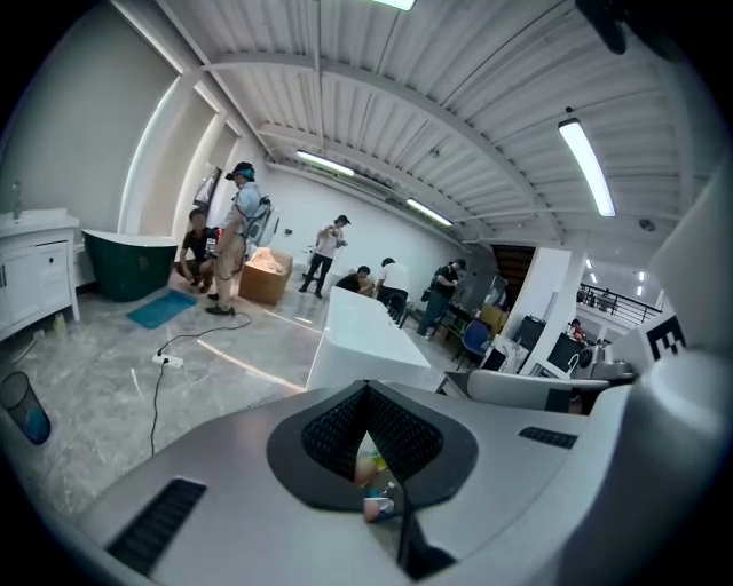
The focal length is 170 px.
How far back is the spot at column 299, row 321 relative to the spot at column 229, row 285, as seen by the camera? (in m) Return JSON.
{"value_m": 0.70}
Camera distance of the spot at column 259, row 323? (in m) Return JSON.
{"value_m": 1.75}
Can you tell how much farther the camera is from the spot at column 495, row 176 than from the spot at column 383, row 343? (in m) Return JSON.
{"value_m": 0.63}
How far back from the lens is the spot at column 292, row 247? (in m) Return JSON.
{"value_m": 4.16}
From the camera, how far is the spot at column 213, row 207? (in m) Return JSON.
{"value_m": 2.51}
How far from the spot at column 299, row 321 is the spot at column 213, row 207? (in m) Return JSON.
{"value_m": 2.92}
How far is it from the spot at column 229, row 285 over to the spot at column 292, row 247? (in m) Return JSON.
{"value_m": 2.93}
